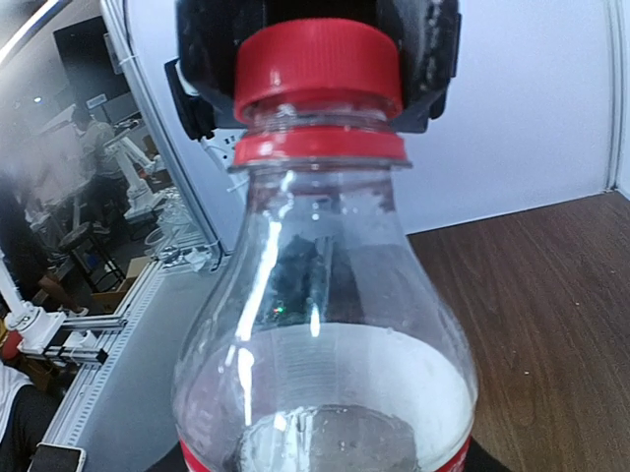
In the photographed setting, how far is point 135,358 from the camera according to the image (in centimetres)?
58.6

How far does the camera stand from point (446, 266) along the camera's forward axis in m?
0.567

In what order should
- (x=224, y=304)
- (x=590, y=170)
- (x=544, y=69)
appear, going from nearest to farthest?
(x=224, y=304)
(x=544, y=69)
(x=590, y=170)

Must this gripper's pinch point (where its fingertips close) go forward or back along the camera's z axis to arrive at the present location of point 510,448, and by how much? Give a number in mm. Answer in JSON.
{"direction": "forward", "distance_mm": 191}

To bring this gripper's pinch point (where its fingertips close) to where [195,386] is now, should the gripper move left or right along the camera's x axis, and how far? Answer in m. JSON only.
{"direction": "left", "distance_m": 0.026}

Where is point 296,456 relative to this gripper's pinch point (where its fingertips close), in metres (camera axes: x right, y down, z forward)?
(-0.005, -0.018, -0.045)

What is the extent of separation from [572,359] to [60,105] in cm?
455.3

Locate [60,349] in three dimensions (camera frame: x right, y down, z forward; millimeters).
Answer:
(-658, 293, 634)

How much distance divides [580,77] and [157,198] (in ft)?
4.699

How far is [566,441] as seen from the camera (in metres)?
0.258

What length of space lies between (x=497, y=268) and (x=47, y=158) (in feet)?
12.271

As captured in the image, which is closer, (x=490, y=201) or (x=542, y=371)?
(x=542, y=371)

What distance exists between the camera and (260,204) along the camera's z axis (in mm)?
63

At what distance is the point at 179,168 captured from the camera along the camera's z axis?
0.695 metres

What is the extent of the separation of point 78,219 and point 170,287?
111.57 inches

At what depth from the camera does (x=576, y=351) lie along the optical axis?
0.343 m

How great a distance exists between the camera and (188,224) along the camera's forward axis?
1.014m

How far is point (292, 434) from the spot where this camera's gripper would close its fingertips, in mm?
49

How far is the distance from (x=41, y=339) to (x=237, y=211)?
0.664 metres

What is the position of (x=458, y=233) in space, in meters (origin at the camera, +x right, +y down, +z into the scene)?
(0.277, -0.001, 0.632)

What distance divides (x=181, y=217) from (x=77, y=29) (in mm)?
654

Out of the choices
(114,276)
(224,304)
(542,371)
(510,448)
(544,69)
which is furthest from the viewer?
(114,276)

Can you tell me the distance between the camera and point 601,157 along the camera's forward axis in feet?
1.916

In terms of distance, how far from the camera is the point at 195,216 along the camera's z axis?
2.519ft

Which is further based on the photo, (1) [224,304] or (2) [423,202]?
(2) [423,202]

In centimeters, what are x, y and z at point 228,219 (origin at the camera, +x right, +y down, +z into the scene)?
(-21.5, -3.4, 77.0)

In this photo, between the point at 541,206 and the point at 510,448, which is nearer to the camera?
the point at 510,448
